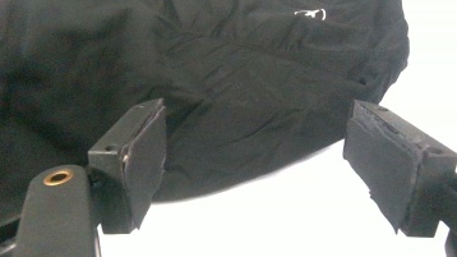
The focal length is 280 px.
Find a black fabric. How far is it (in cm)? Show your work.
Position in the image: (118, 30)
Opposite edges: (3, 84), (407, 49)
Span in pixels = √((407 − 3)² + (84 − 49)²) = 406 px
True span ≈ 27.1 cm
Depth = focal length × true span ÷ span in pixels = 280 × 27.1 ÷ 406 = 18.7 cm
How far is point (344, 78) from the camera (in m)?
0.172
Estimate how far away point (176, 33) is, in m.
0.213
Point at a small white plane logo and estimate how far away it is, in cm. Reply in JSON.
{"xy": [310, 12], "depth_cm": 21.8}
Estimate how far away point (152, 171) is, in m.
0.086
